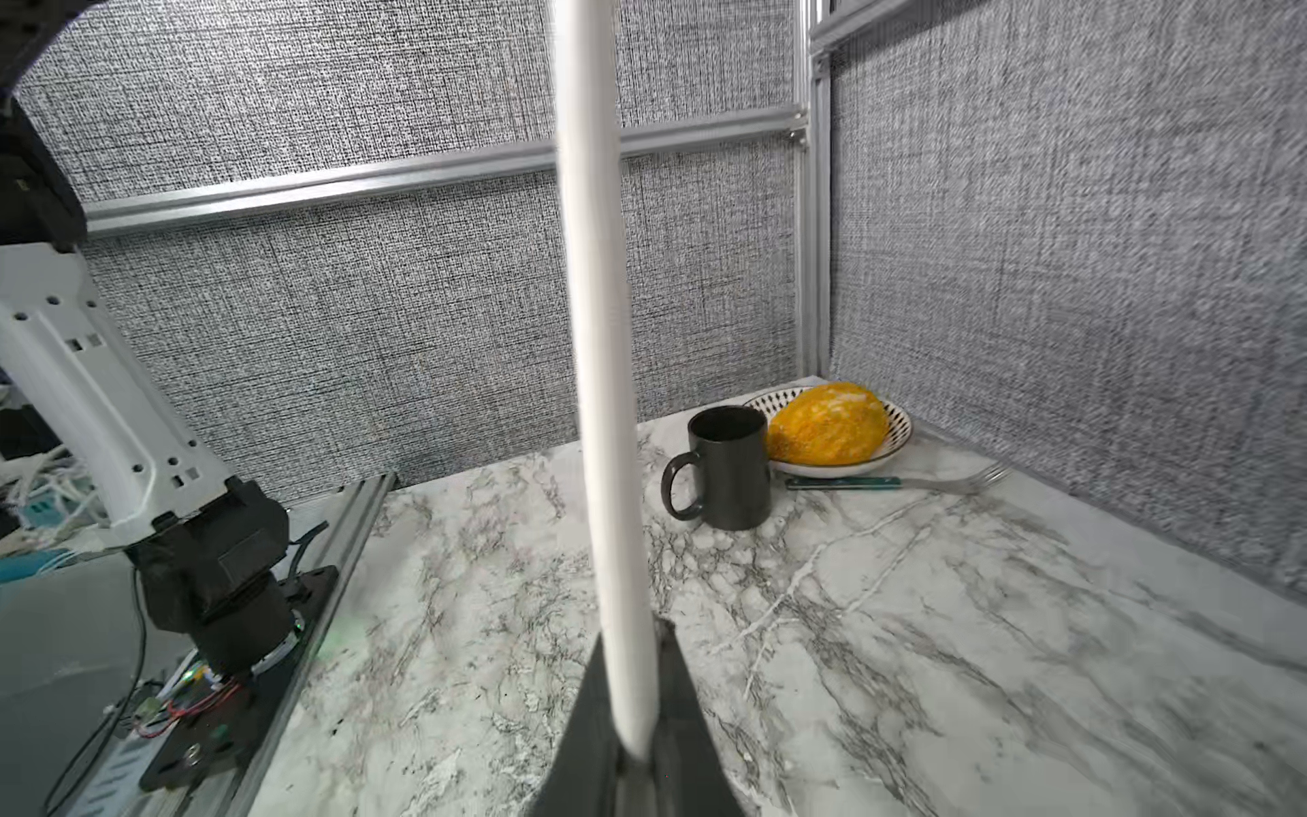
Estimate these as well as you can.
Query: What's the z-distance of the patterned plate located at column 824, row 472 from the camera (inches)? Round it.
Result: 19 inches
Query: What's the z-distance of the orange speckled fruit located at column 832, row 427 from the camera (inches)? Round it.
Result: 20 inches
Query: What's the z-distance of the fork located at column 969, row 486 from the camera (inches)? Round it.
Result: 19 inches
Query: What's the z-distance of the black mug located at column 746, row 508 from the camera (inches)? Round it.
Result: 18 inches
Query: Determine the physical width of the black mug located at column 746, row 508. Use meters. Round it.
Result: 0.10 meters
